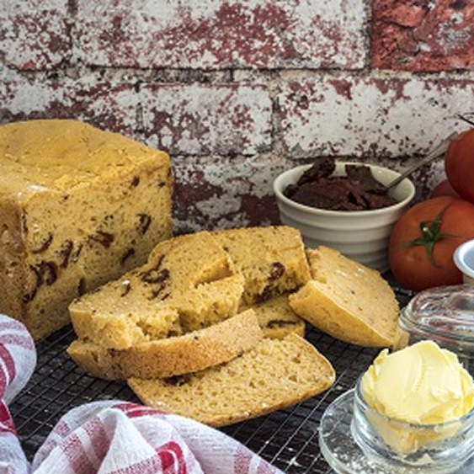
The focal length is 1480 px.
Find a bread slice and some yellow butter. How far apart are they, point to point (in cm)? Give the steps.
Bread slice: at (243, 384), depth: about 86.7 cm
Yellow butter: at (419, 385), depth: about 79.2 cm
Offset in the image plane: about 9.7 cm
Depth offset = 86.7 - 79.2 = 7.5 cm
Straight-line distance = sqrt(offset in the image plane^2 + depth offset^2) = sqrt(9.7^2 + 7.5^2) = 12.3 cm
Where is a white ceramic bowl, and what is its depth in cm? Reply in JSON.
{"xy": [346, 224], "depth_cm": 100.9}
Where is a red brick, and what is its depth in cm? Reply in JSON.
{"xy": [397, 113], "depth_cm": 106.4}
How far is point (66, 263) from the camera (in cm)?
94.1
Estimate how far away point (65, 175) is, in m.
0.940
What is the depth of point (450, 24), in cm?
103.8
